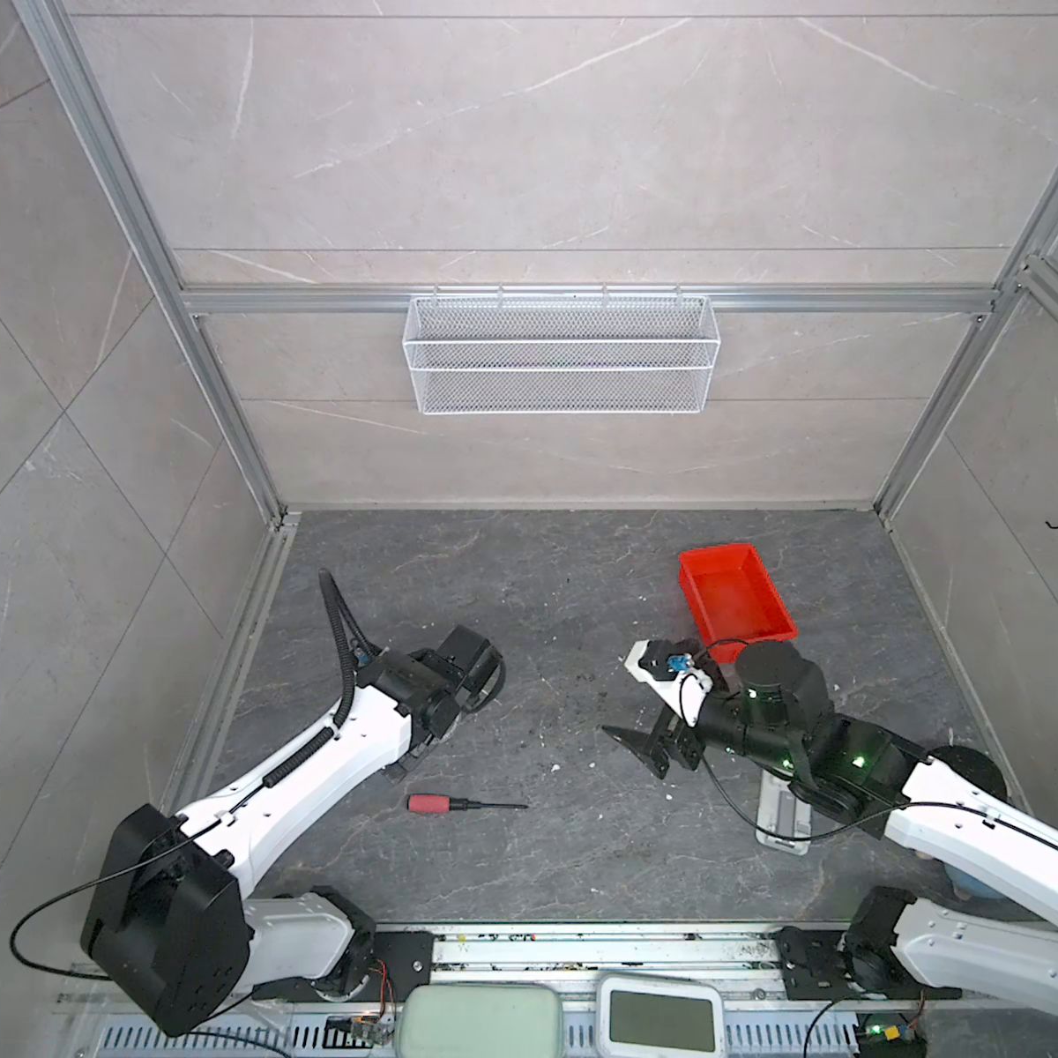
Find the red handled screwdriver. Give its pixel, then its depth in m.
(417, 803), 0.858 m
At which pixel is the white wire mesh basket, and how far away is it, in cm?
(639, 356), 91.2 cm
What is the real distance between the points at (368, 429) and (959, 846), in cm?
100.8
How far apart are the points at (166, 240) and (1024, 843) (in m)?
1.165
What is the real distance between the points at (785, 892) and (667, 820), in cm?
16.3
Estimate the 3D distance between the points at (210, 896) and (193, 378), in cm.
86.4
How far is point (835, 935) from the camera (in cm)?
76.9
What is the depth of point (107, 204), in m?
0.814
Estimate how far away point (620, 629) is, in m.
1.055
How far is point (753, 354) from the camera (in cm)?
103.3
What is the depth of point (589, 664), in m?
1.016
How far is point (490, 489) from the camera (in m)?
1.248
